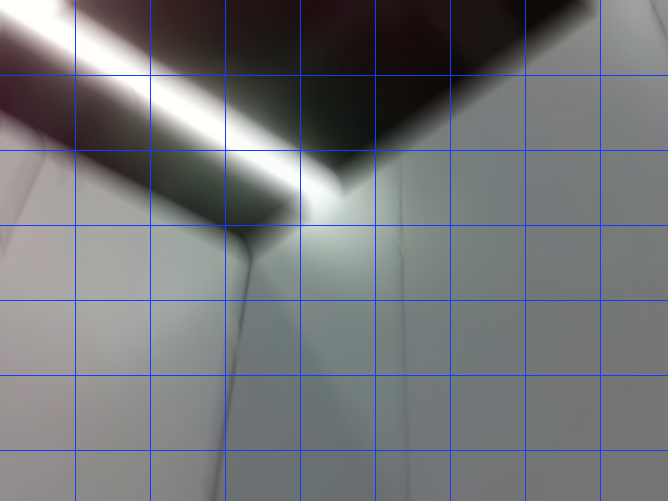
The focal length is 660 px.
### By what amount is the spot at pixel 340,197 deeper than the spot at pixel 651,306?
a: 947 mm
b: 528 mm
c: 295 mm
b

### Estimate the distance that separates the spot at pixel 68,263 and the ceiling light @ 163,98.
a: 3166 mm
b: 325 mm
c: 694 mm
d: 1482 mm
b

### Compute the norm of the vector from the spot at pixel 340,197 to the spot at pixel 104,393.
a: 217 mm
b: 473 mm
b

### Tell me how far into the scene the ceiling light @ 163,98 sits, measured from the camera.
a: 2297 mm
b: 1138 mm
b

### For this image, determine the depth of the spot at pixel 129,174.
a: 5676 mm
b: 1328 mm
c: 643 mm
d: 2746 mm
d

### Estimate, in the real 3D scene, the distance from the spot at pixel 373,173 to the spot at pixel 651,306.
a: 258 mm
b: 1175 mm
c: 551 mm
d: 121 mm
c

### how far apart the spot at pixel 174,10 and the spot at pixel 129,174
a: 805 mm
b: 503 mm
a

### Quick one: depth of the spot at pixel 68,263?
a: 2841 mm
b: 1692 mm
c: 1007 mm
c

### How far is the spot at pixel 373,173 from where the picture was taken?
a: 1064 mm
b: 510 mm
a

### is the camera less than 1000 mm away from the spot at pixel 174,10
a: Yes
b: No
b

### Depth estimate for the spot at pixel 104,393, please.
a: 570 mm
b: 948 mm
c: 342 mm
b

